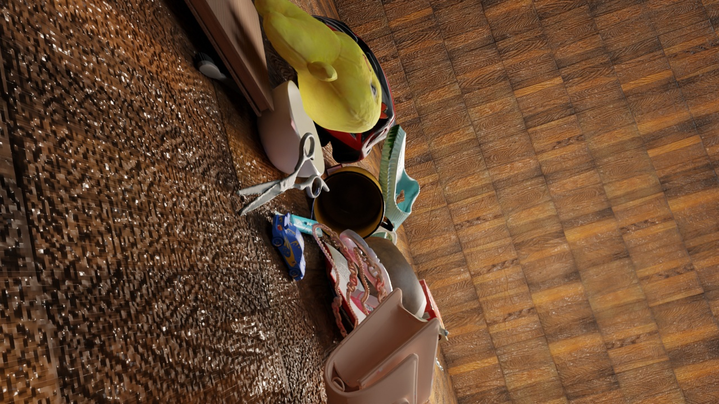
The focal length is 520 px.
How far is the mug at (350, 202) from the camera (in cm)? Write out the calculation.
Edges: (312, 203), (384, 203)
True size ≈ 10.6 cm
Size in the image = 384 - 312 = 72 px
Distance from the camera = focal length × true size / size in the image = 520 × 10.6 / 72 = 76.6 cm
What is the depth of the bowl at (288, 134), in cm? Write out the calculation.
Edges: (276, 86), (307, 177)
True size ≈ 11.2 cm
Size in the image = √((307 - 276)² + (177 - 86)²) = 96 px
Distance from the camera = focal length × true size / size in the image = 520 × 11.2 / 96 = 60.7 cm
